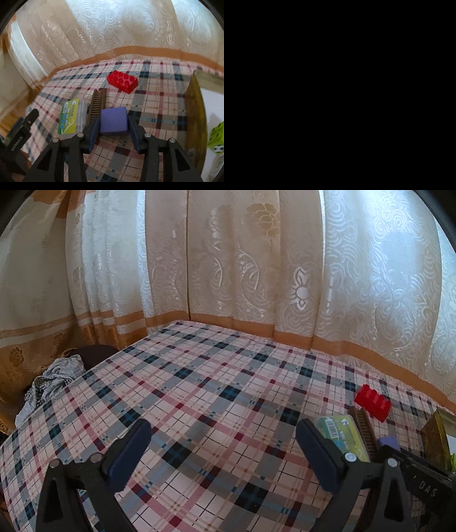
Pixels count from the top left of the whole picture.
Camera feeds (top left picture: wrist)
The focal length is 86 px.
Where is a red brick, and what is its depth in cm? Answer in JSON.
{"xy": [122, 81], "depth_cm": 16.5}
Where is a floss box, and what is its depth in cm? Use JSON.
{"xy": [68, 116], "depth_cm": 13.3}
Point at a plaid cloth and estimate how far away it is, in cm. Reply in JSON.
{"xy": [154, 98], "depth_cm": 14.0}
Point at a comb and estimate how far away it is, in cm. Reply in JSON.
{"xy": [97, 105], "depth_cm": 15.9}
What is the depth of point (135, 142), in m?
0.073
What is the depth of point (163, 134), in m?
0.097
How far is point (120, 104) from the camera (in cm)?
15.3
